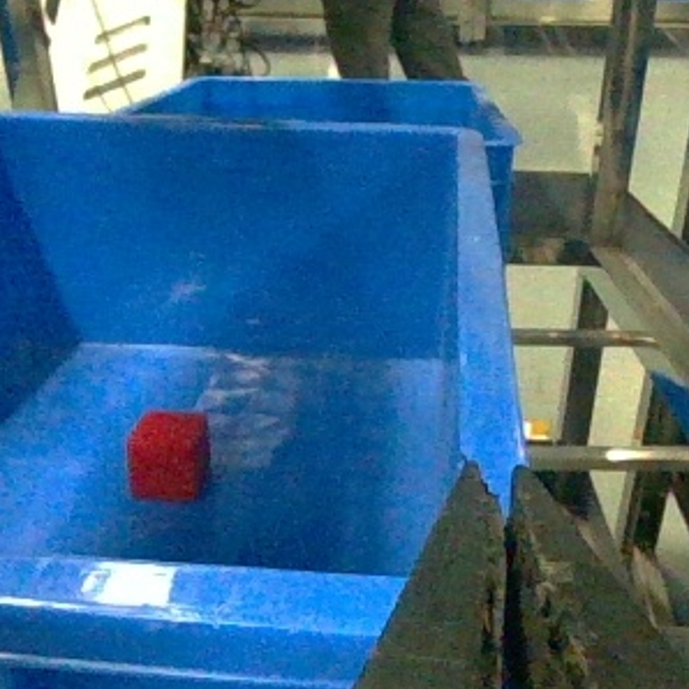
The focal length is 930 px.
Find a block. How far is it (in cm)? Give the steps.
Pixel: (167, 454)
Opposite edges: (168, 412), (168, 502)
Span in pixels = 502 - 412 = 90 px
Real span ~ 4.8 cm
Distance = focal length * real span / span in pixels = 930 * 4.8 / 90 = 49.6 cm
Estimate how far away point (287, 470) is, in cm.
53.8
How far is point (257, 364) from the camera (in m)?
0.657
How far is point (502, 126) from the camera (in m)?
0.748
